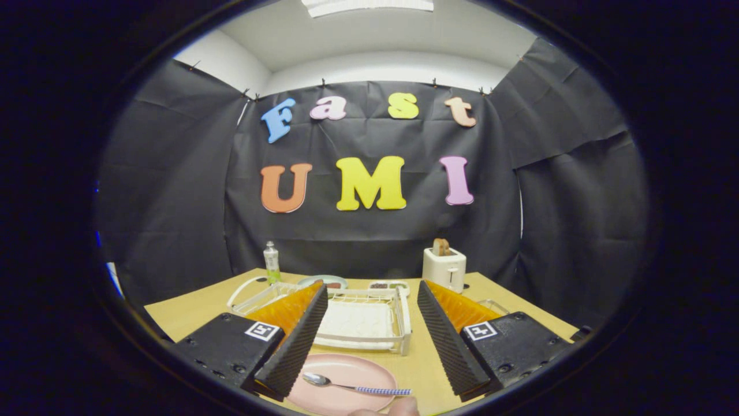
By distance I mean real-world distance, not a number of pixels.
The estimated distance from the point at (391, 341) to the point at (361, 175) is 0.83 m.
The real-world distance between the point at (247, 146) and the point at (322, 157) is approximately 0.54 m.
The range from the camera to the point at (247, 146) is 0.89 m.
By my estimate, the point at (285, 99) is 0.94 m from the camera.
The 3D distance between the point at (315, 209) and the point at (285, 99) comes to 0.93 m.
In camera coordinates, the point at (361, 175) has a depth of 0.92 m.
